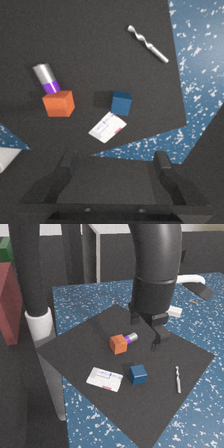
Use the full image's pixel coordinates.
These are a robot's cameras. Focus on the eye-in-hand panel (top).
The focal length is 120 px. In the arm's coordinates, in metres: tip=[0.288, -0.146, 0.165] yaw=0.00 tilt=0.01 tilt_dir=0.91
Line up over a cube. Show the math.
Cube: pixel (121, 102)
Where the gripper would land: (115, 106)
Offset right in the picture ≈ 0.010 m
Offset up in the picture ≈ 0.007 m
Picture right, in the arm's axes = (cos(yaw), sin(yaw)) = (cos(0.00), sin(0.00)) = (1.000, 0.000)
Picture up, in the arm's axes = (-sin(yaw), cos(yaw)) = (0.000, 1.000)
Move = offset right × picture right + offset up × picture up = 0.010 × (1.000, 0.000) + 0.007 × (0.000, 1.000) = (0.010, 0.007) m
New position = tip + move = (0.288, -0.146) + (0.010, 0.007) = (0.298, -0.139) m
Length of the move = √(0.010² + 0.007²) = 0.012 m
Already lined up (within 0.02 m)? 0.012 < 0.02, so yes
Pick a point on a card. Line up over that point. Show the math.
Card: pixel (107, 127)
Where the gripper would land: (115, 106)
Offset right in the picture ≈ -0.019 m
Offset up in the picture ≈ -0.079 m
Picture right, in the arm's axes = (cos(yaw), sin(yaw)) = (cos(0.00), sin(0.00)) = (1.000, 0.000)
Picture up, in the arm's axes = (-sin(yaw), cos(yaw)) = (0.000, 1.000)
Move = offset right × picture right + offset up × picture up = -0.019 × (1.000, 0.000) + (-0.079) × (0.000, 1.000) = (-0.019, -0.079) m
New position = tip + move = (0.288, -0.146) + (-0.019, -0.079) = (0.269, -0.225) m
Length of the move = √((-0.019)² + (-0.079)²) = 0.081 m
Already lined up (within 0.02 m)? 0.081 ≥ 0.02, so no
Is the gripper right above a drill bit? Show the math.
Drill bit: pixel (149, 45)
Where the gripper would land: (115, 106)
Offset right in the picture ≈ 0.055 m
Offset up in the picture ≈ 0.099 m
Picture right, in the arm's axes = (cos(yaw), sin(yaw)) = (cos(0.00), sin(0.00)) = (1.000, 0.000)
Picture up, in the arm's axes = (-sin(yaw), cos(yaw)) = (0.000, 1.000)
Move = offset right × picture right + offset up × picture up = 0.055 × (1.000, 0.000) + 0.099 × (0.000, 1.000) = (0.055, 0.099) m
New position = tip + move = (0.288, -0.146) + (0.055, 0.099) = (0.343, -0.047) m
Length of the move = √(0.055² + 0.099²) = 0.113 m
Lined up (within 0.02 m)? 0.113 ≥ 0.02, so no
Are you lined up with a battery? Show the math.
Battery: pixel (46, 78)
Where the gripper would land: (115, 106)
Offset right in the picture ≈ -0.120 m
Offset up in the picture ≈ 0.047 m
Picture right, in the arm's axes = (cos(yaw), sin(yaw)) = (cos(0.00), sin(0.00)) = (1.000, 0.000)
Picture up, in the arm's axes = (-sin(yaw), cos(yaw)) = (0.000, 1.000)
Move = offset right × picture right + offset up × picture up = -0.120 × (1.000, 0.000) + 0.047 × (0.000, 1.000) = (-0.120, 0.047) m
New position = tip + move = (0.288, -0.146) + (-0.120, 0.047) = (0.168, -0.099) m
Length of the move = √((-0.120)² + 0.047²) = 0.129 m
Lined up (within 0.02 m)? 0.129 ≥ 0.02, so no
